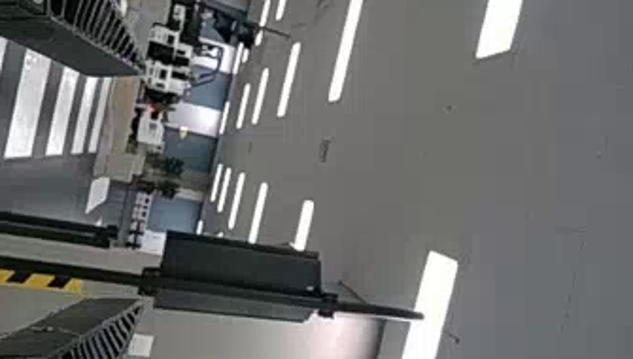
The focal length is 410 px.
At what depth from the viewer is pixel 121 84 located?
6.396 m

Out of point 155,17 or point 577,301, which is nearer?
point 577,301

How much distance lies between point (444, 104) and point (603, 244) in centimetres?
137.2

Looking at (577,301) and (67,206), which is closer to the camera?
(577,301)

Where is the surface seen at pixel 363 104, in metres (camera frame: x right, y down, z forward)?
(0.439, -0.703, 3.902)

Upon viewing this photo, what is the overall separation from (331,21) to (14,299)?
4.804m

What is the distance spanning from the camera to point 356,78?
425.5cm

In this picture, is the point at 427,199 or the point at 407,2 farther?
the point at 407,2

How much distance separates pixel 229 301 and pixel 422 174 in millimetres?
1577

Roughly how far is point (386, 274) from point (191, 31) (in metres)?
8.214

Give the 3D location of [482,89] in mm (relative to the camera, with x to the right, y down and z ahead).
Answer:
(936, -508, 2375)

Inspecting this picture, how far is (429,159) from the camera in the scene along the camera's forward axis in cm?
270.2

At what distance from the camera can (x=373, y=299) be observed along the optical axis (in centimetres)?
296.6

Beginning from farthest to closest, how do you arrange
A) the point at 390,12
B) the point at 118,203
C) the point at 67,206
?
the point at 118,203, the point at 67,206, the point at 390,12

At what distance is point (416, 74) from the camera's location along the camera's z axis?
3107 mm

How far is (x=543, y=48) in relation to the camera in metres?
2.028

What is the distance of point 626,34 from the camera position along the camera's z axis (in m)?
1.665

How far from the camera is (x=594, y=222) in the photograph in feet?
5.234

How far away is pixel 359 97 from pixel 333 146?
624mm

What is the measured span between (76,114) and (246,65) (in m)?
6.469

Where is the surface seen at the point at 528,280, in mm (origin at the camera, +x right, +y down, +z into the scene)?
(910, 438, 1805)

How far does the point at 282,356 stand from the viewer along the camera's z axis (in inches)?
100.12

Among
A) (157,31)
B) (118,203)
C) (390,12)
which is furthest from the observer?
(118,203)
